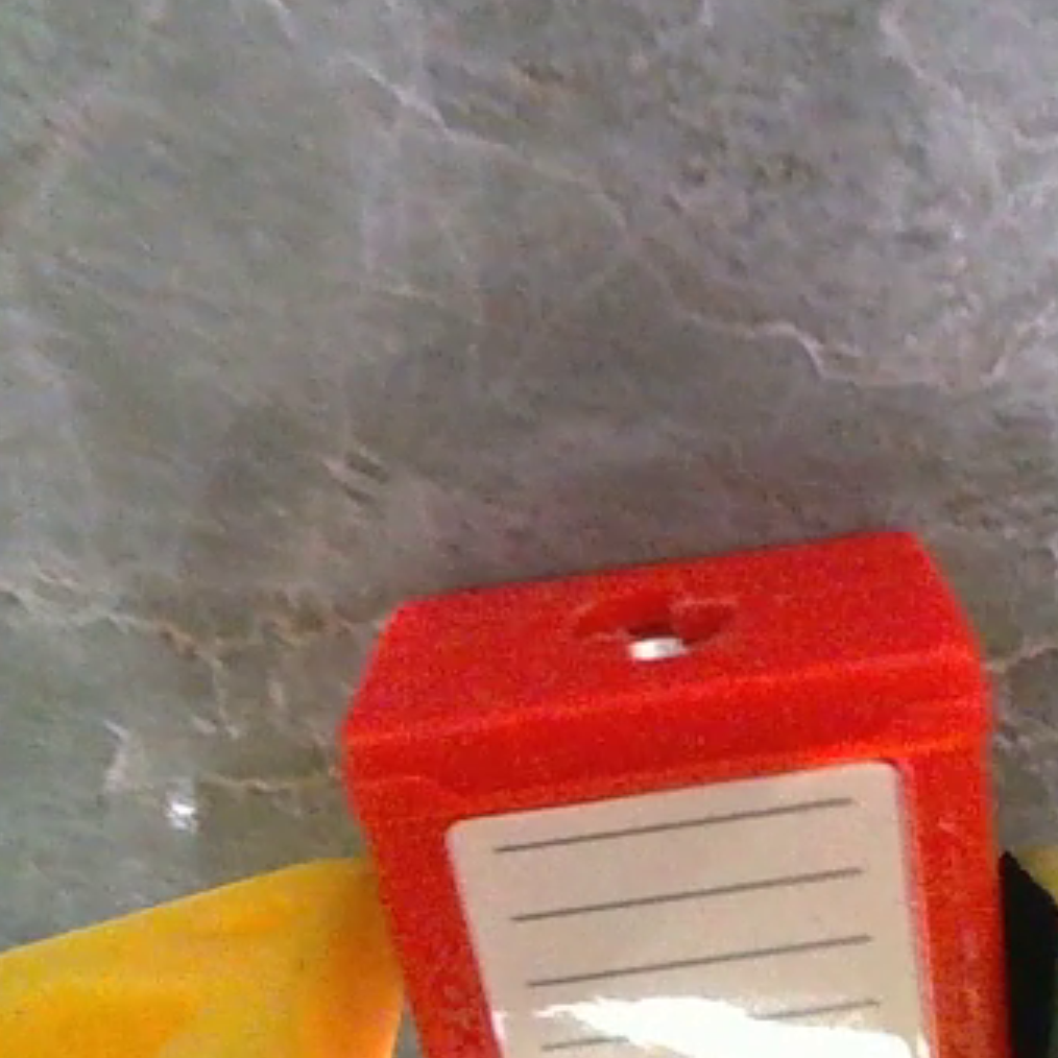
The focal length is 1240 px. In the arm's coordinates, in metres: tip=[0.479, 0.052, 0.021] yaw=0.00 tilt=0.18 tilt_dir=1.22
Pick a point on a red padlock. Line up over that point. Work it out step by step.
Red padlock: at (674, 912)
Going straight down, the gripper lands at: (679, 915)
Error right in the image ~ -0.001 m
Error up in the image ~ 0.011 m
Image right, in the arm's axes = (cos(yaw), sin(yaw)) = (cos(0.00), sin(0.00)) = (1.000, 0.000)
Image up, in the arm's axes = (-sin(yaw), cos(yaw)) = (0.000, 1.000)
Move = error right * image right + error up * image up = -0.001 * (1.000, 0.000) + 0.011 * (0.000, 1.000) = (-0.001, 0.011) m
Goal = tip + move = (0.479, 0.052) + (-0.001, 0.011) = (0.478, 0.063) m
Length of the move = sqrt((-0.001)**2 + 0.011**2) = 0.011 m
Lined up to begin with (within 0.02 m)? 0.011 < 0.02, so yes
